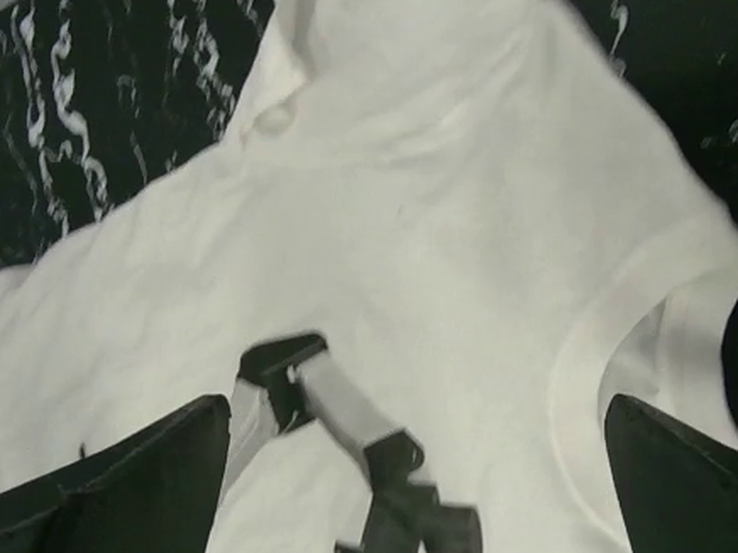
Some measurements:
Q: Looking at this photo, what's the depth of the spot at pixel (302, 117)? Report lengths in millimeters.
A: 414 mm.
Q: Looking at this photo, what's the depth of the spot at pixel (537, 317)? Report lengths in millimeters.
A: 346 mm.
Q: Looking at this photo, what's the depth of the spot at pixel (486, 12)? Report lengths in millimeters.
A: 352 mm.
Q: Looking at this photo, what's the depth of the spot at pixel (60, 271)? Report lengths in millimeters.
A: 538 mm.
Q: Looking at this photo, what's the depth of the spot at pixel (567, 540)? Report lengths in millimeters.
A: 342 mm.
